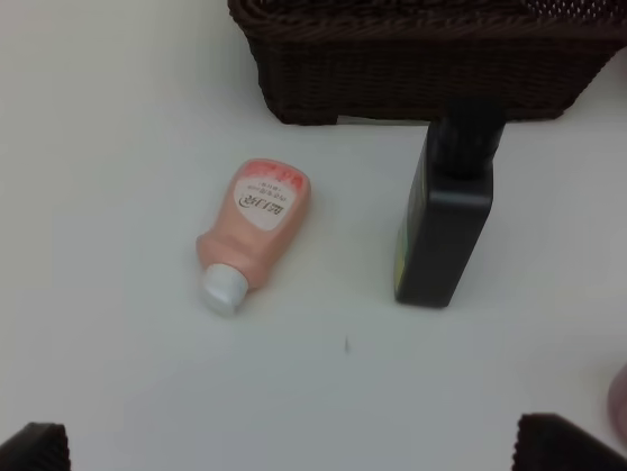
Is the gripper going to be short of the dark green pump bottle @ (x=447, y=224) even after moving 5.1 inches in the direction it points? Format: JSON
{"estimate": true}
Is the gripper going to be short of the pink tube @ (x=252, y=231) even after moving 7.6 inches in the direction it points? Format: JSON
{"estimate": true}
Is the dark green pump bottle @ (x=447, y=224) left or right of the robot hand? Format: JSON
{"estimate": "right"}
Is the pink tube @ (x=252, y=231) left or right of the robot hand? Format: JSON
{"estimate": "left"}
